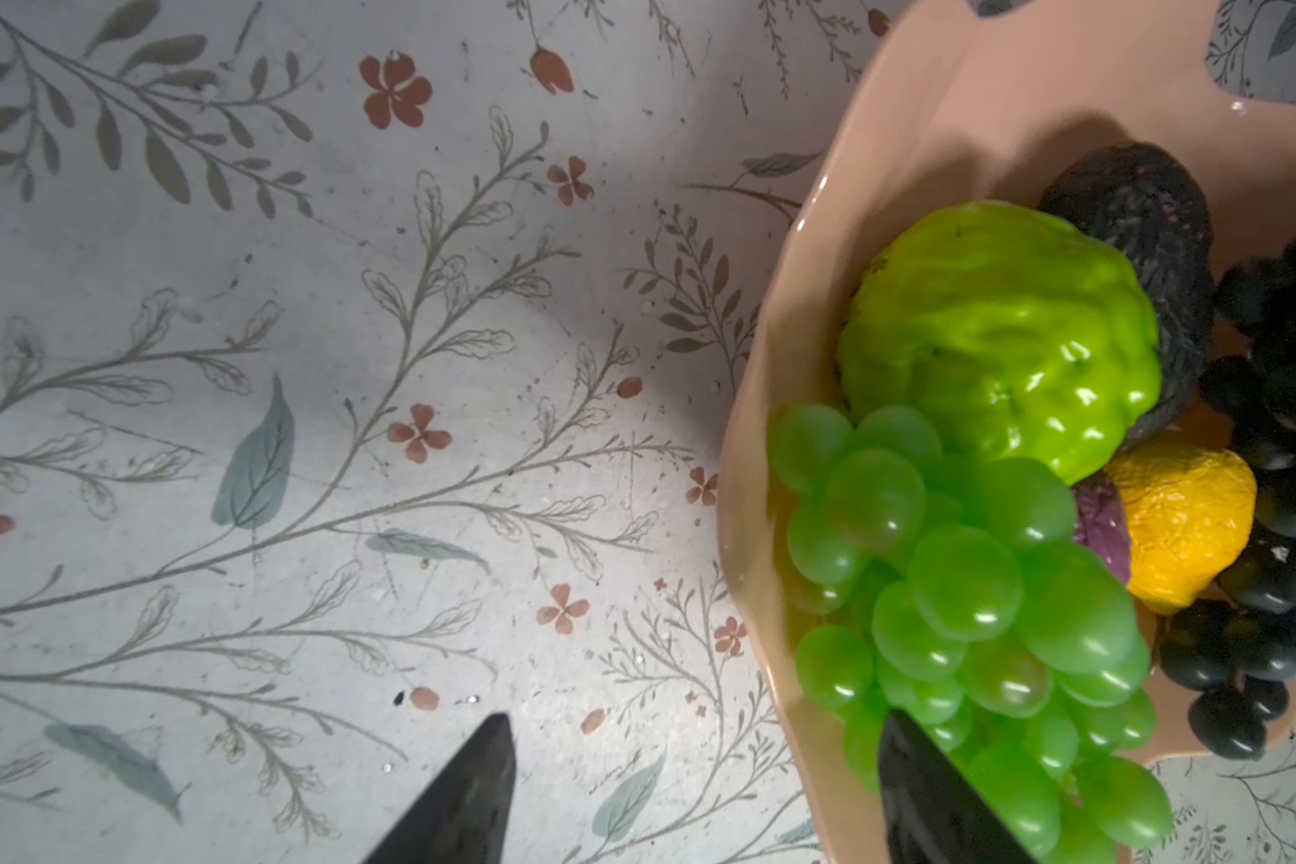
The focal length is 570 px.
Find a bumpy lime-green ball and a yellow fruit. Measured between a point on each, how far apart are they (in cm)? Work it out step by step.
Bumpy lime-green ball: at (1004, 326), depth ≈ 12.6 cm
Yellow fruit: at (1184, 485), depth ≈ 17.7 cm
Difference in the image plane ≈ 9.3 cm
Depth difference = 17.7 - 12.6 = 5.1 cm
Total distance = sqrt(difference in the image plane^2 + depth difference^2) = sqrt(9.3^2 + 5.1^2) = 10.6 cm
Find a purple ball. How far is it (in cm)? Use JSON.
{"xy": [1100, 530], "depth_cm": 16.2}
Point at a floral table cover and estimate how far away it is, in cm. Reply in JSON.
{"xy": [341, 203], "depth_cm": 13.8}
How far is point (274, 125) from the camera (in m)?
0.131
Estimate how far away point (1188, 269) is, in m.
0.158
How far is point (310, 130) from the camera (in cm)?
13.4
